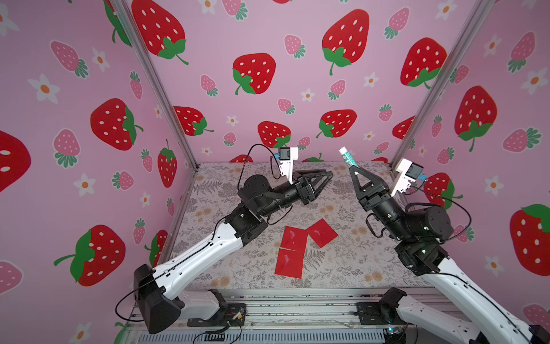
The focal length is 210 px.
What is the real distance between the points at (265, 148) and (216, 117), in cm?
68.1
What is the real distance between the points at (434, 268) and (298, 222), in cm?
60.6
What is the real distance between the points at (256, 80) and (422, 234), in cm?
83.7
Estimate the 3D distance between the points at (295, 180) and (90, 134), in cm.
61.1
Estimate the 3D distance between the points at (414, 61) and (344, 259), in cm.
85.9
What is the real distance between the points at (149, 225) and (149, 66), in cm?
62.7
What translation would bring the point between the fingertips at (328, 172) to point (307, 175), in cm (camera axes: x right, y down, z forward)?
-6.1, 0.9, -4.8
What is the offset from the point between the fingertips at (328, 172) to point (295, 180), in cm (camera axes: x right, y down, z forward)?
-8.9, 2.1, -3.5
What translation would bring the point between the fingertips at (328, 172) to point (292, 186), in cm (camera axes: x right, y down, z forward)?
-9.5, 3.5, -3.1
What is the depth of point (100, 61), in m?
0.64
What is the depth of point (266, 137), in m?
1.14
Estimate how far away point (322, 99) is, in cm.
98.0
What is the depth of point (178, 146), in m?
1.12
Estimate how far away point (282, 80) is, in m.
0.91
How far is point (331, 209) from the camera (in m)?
1.05
